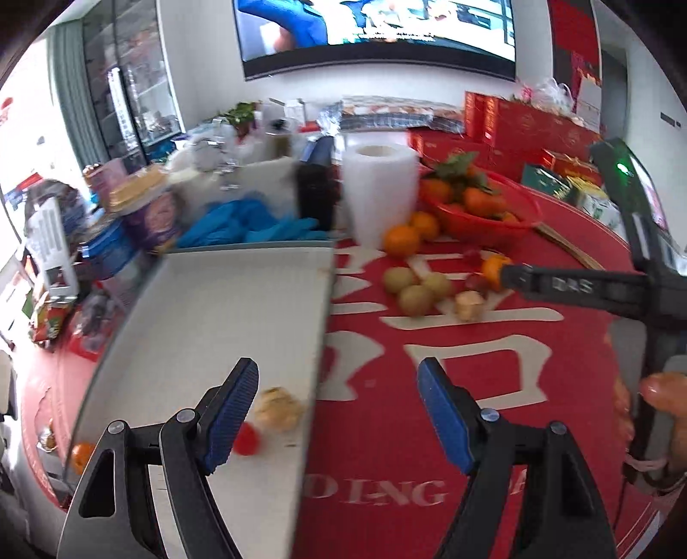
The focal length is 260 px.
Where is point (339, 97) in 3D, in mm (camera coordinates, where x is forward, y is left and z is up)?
(1418, -15, 1314)

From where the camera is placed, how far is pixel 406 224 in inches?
10.76

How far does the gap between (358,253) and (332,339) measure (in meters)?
0.111

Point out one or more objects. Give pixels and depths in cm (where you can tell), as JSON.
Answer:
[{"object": "small red tomato", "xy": [246, 439], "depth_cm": 13.8}, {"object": "papery husked fruit", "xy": [277, 414], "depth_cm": 14.5}, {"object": "white tray", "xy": [241, 310], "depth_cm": 23.4}, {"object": "orange", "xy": [82, 456]}]

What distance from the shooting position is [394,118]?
1220 millimetres

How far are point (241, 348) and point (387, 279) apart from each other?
13.7 cm

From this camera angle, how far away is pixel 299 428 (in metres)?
0.157

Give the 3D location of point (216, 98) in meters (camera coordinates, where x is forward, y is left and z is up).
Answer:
(1.384, 0.882, 1.421)

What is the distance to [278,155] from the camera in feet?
0.825

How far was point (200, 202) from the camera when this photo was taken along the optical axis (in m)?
0.276

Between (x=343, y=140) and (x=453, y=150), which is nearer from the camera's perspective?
(x=453, y=150)

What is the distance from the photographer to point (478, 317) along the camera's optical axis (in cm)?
19.4

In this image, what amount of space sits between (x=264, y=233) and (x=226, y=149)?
0.103 m

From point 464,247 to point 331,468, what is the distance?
0.234m

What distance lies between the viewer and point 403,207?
0.256m

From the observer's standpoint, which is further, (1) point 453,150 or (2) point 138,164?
(2) point 138,164

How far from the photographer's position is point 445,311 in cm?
21.4

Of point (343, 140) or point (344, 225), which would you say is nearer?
point (344, 225)
